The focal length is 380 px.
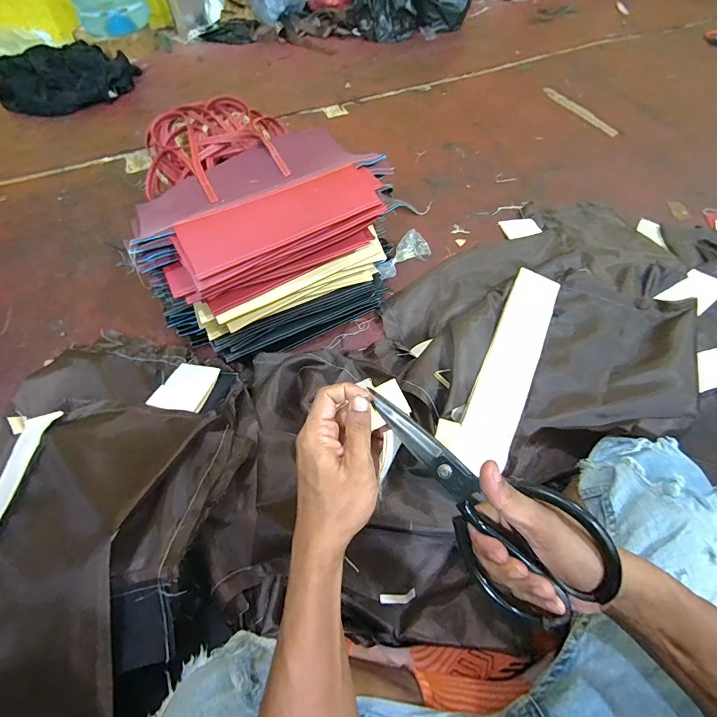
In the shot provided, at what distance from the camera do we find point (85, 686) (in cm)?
35.7

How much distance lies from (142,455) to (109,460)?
0.039m

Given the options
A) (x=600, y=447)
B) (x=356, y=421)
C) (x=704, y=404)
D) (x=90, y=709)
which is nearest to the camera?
(x=356, y=421)

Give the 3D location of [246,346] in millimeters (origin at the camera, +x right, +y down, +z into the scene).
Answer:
(-202, -22, 686)

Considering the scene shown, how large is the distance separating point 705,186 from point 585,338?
867 millimetres

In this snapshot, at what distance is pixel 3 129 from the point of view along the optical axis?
4.360 ft

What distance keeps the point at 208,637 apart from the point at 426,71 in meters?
1.870

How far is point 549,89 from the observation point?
56.21 inches

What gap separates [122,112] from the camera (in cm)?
138.5

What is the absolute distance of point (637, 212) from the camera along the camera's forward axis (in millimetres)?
1001

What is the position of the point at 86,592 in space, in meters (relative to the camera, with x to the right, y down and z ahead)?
(-0.263, 0.226, 0.369)

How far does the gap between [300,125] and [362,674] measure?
1.436 metres

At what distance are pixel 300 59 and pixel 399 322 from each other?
1520 millimetres

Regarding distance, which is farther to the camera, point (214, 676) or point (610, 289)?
point (610, 289)

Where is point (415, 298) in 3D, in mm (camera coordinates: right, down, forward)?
(117, -123, 779)

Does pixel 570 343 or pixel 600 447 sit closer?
pixel 600 447

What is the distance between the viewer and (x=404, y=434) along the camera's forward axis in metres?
0.319

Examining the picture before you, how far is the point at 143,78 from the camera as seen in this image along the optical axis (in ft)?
4.958

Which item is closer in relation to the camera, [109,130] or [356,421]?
[356,421]

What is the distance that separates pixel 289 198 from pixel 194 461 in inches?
16.64

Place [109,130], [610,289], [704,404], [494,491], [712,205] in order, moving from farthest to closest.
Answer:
[109,130]
[712,205]
[610,289]
[704,404]
[494,491]

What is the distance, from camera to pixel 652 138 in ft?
4.082

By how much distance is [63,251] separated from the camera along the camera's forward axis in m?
0.935
